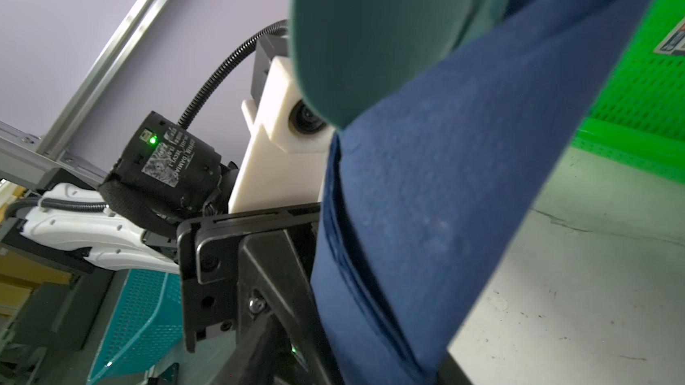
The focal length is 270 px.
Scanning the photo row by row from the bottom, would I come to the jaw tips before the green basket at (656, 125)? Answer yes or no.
Yes.
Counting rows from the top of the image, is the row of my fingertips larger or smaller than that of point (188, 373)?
The row number is smaller for the fingertips.
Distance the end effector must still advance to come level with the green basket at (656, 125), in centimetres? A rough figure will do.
About 18 cm, forward only.
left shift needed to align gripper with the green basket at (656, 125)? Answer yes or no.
no
